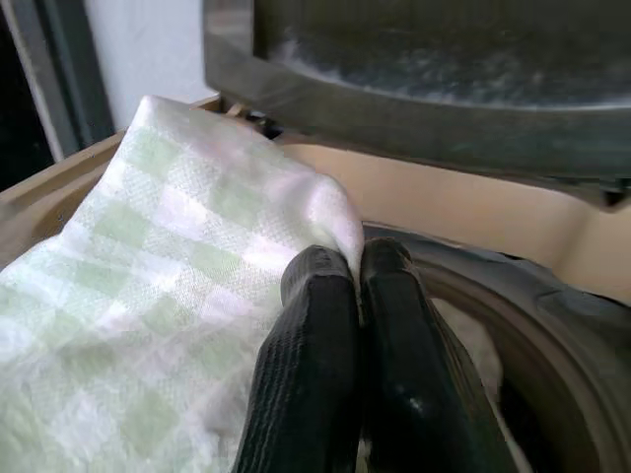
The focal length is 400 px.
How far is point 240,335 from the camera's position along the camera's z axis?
0.330 feet

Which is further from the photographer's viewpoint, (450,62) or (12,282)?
(450,62)

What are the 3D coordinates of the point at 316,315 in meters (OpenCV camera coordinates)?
(0.000, 0.014, 0.064)

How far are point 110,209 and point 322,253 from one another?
6.8 centimetres

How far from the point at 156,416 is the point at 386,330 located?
58 mm

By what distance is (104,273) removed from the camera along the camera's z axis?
0.371 ft

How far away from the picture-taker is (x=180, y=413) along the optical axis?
0.09 meters

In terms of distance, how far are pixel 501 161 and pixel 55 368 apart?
294 millimetres

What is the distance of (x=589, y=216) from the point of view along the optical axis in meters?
0.29

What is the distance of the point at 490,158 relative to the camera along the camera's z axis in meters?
0.30

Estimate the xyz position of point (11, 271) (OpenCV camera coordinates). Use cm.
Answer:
(-9.4, 1.3, 12.3)

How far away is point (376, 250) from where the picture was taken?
8.7 cm

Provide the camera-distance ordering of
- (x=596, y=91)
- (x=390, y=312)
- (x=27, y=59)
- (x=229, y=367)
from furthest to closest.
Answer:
(x=27, y=59) > (x=596, y=91) > (x=229, y=367) > (x=390, y=312)

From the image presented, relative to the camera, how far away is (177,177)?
0.11 m

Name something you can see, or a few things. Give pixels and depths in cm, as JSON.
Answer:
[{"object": "grey open lid", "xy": [414, 68], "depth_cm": 30.0}]

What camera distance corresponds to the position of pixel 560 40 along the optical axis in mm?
260

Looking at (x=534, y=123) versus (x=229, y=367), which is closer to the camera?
(x=229, y=367)
